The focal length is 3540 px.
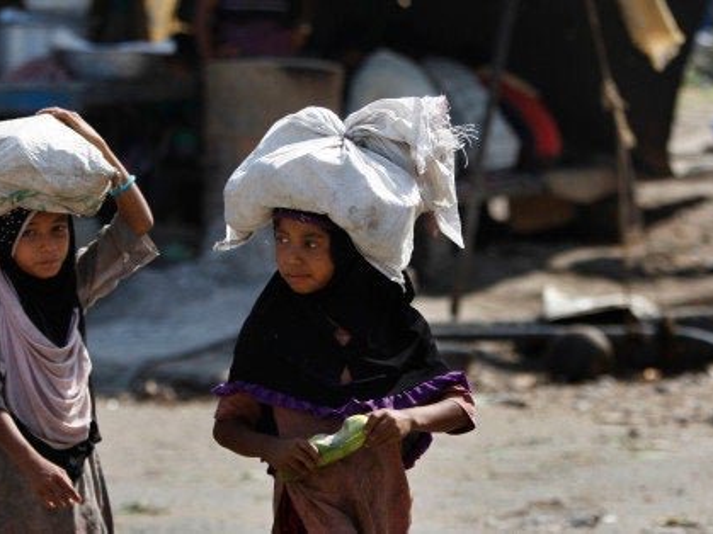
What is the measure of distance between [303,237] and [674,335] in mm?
10293

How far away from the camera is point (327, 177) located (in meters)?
7.24

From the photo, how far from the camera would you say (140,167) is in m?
20.8

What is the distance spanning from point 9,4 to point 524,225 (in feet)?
15.8

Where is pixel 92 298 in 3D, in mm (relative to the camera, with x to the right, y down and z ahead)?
(-645, 77, 8653)

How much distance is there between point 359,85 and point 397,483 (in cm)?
1401

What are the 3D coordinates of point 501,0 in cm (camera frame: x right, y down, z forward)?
(101, -185, 2463)

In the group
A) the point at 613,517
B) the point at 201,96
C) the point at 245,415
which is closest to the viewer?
the point at 245,415

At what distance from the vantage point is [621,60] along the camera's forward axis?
79.8ft

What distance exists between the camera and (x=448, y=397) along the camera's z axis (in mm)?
7619

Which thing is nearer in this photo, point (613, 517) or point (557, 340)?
point (613, 517)

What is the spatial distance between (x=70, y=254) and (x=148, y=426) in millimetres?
6719

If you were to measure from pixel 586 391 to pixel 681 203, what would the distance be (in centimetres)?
961

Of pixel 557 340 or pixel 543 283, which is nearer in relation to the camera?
pixel 557 340

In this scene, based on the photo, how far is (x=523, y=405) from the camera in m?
16.1

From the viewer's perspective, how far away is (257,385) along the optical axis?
746cm

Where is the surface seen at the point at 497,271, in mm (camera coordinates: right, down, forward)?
(888, 27, 22256)

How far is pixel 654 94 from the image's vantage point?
967 inches

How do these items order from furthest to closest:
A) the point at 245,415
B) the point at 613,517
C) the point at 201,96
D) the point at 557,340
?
the point at 201,96 → the point at 557,340 → the point at 613,517 → the point at 245,415

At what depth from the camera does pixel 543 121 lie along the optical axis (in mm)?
23805

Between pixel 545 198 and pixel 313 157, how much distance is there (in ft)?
57.3

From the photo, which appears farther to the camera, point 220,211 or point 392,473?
point 220,211

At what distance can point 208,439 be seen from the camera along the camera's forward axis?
14.6 metres
